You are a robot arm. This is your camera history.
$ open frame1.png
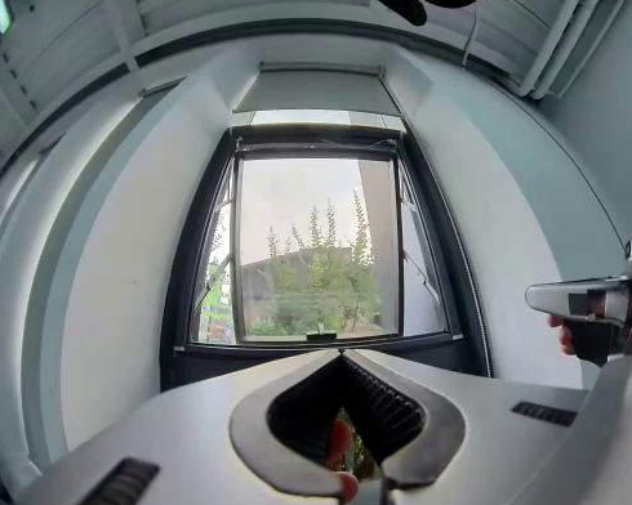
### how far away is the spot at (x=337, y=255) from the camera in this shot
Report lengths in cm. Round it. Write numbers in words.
Seventy-eight centimetres

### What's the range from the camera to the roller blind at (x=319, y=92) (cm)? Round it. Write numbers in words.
Seventy-eight centimetres

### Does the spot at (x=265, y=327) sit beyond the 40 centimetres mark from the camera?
Yes

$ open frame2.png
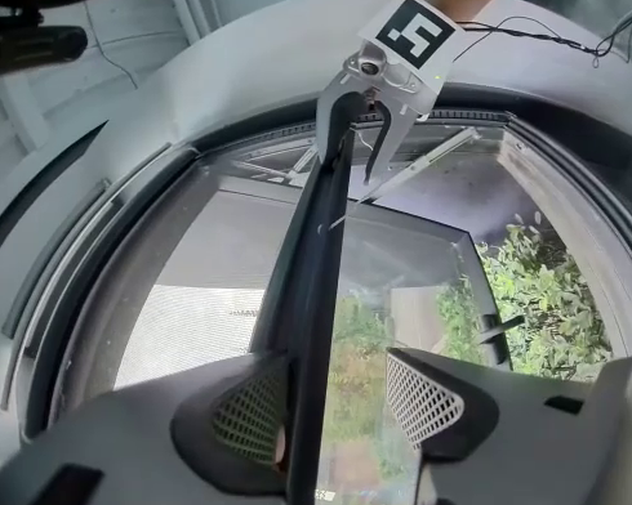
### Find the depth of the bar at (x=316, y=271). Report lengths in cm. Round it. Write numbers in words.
Twelve centimetres

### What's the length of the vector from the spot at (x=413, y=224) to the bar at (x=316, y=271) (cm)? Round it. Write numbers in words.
Forty-eight centimetres

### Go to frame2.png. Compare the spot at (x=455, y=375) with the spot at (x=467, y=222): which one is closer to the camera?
The spot at (x=455, y=375)

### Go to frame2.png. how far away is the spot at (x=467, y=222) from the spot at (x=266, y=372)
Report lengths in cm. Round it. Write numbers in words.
Sixty-nine centimetres

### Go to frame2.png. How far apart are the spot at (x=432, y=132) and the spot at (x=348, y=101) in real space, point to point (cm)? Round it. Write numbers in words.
Twenty-five centimetres

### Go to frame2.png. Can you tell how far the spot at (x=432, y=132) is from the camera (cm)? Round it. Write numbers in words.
Thirty-two centimetres

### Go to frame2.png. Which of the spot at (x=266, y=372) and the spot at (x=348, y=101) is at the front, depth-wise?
The spot at (x=266, y=372)

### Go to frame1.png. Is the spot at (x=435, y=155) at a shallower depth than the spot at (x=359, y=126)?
Yes

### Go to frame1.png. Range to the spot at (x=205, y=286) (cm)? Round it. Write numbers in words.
Fifty-six centimetres

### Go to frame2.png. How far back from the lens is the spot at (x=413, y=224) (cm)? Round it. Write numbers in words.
Fifty-one centimetres

